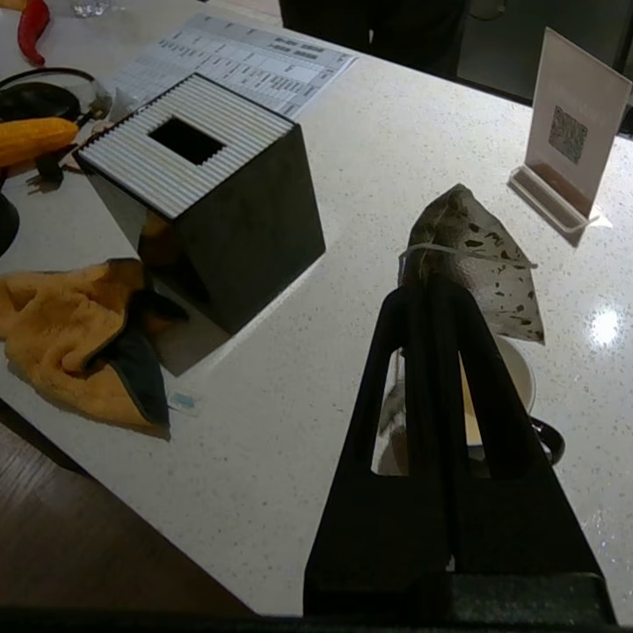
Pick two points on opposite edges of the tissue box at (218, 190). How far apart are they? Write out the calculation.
True span ~ 19.6 cm
Endpoints: (157, 98), (283, 287)
Apparent span = sqrt((283 - 157)**2 + (287 - 98)**2) = 227 px
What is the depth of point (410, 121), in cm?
68.2
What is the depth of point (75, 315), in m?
0.56
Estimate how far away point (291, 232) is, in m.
0.52
